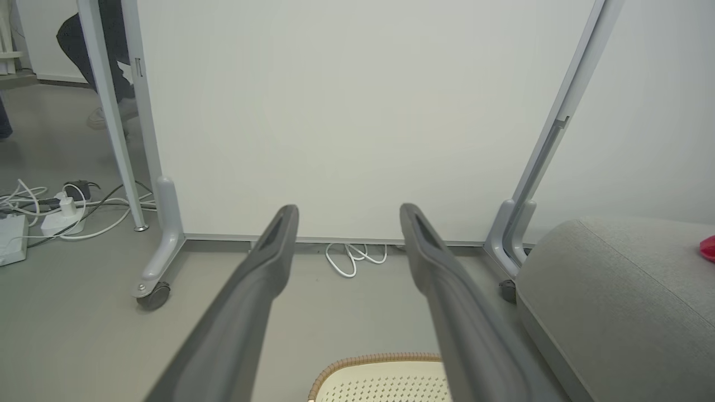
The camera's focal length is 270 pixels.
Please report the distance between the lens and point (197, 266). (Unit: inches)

Around 28.9 in

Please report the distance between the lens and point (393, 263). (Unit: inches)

Around 33.5 in

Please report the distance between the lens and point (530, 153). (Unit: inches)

Around 29.6 in

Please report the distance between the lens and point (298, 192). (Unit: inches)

Around 28.2 in

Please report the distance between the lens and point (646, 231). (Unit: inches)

Around 19.5 in

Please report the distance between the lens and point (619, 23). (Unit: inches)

Around 23.8 in

